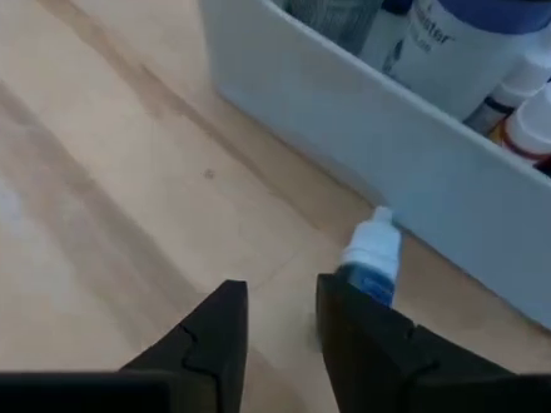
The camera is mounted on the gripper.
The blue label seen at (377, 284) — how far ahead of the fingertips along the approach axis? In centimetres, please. Roughly 1.0 cm.
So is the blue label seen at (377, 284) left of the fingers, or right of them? I'm going with right.
